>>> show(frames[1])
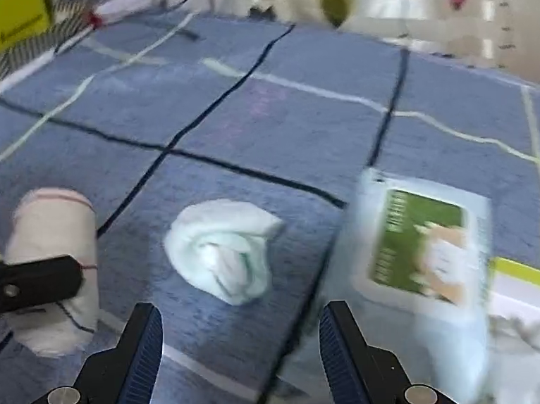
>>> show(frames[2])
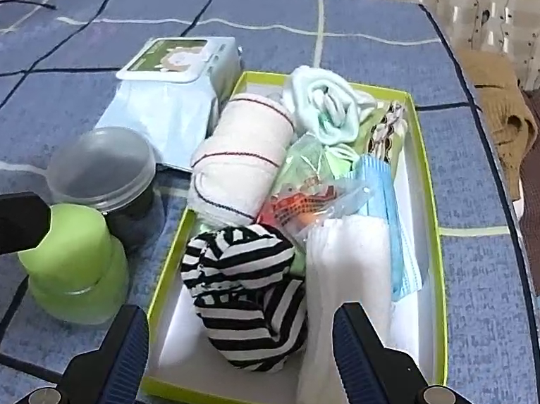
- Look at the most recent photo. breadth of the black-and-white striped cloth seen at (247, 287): 6.0 centimeters.
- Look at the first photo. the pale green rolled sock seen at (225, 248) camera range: 24.8 centimeters.
